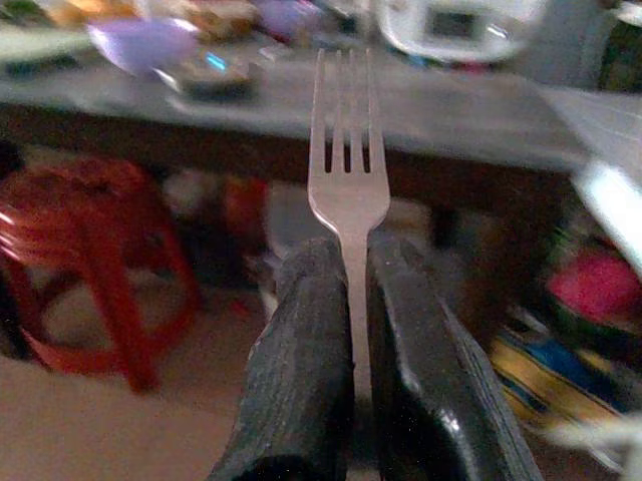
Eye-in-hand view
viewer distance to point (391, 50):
826 millimetres
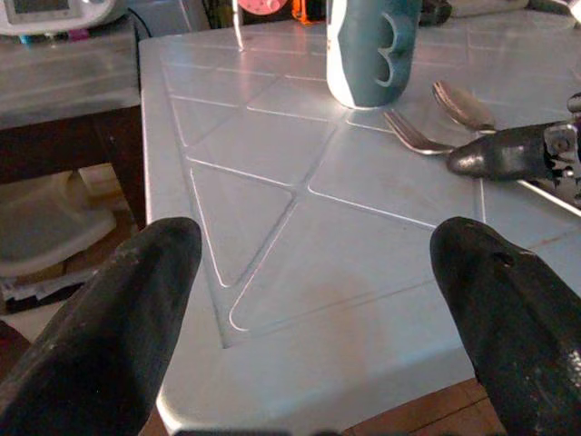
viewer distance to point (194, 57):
523 millimetres
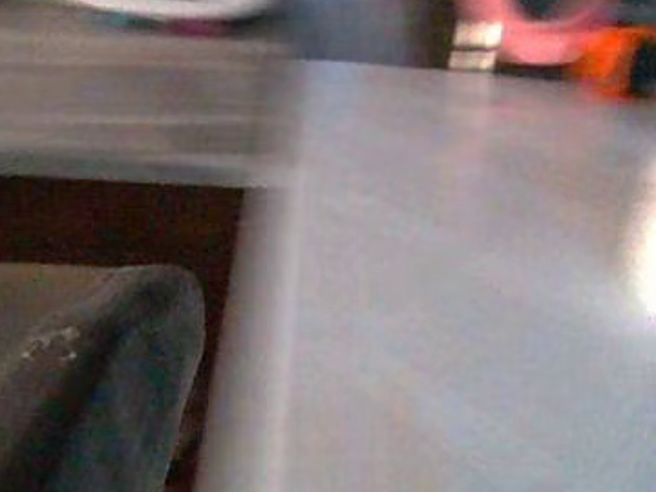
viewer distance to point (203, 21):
793 millimetres
